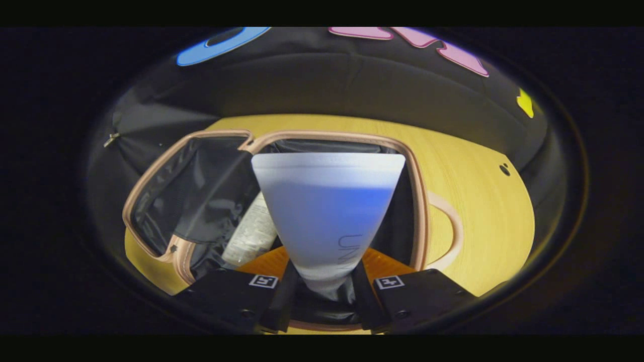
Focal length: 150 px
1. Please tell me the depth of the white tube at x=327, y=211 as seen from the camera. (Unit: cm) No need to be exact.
The camera is 6 centimetres from the white tube at x=327, y=211.
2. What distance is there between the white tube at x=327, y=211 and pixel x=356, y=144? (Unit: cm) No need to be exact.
approx 19 centimetres
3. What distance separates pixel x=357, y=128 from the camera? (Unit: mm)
I'd say 336 millimetres.
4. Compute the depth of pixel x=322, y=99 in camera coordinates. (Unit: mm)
322 millimetres.
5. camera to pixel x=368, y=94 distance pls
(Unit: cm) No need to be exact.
Pixel x=368, y=94 sits about 27 centimetres away.
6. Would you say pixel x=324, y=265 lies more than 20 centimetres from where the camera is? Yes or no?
No.
